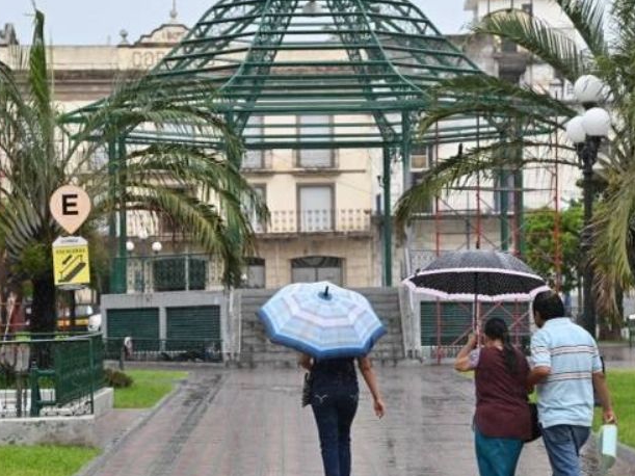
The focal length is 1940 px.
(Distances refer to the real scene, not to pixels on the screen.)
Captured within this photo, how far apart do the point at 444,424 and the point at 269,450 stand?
162 inches

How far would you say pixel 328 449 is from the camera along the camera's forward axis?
611 inches

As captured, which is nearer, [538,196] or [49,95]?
[49,95]

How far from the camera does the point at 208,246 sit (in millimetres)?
28628

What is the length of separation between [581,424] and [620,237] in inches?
448

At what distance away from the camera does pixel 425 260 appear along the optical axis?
45819 millimetres

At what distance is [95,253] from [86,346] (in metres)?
13.1

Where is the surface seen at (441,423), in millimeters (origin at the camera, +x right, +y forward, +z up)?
(1575, 24640, -2362)

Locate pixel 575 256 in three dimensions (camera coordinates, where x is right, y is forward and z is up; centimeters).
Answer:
(802, 6017, -57)

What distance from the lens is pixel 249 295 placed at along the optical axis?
155 ft

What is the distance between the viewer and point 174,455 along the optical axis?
2045cm

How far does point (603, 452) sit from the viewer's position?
13.7m

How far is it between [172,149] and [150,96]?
1.06m

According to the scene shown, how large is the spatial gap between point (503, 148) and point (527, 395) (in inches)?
678

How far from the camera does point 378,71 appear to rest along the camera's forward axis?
43990 mm

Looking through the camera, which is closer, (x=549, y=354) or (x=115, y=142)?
(x=549, y=354)

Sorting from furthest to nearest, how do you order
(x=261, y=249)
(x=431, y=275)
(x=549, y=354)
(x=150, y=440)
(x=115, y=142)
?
1. (x=261, y=249)
2. (x=115, y=142)
3. (x=431, y=275)
4. (x=150, y=440)
5. (x=549, y=354)

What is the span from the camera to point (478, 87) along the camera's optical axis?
28978mm

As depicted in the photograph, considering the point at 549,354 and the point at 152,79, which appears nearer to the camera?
the point at 549,354

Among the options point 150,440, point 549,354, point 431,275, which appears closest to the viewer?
point 549,354

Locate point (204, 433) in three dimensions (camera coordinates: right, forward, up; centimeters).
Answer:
(-136, 2333, -236)

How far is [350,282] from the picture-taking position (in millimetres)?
72553

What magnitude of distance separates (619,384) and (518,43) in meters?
6.16
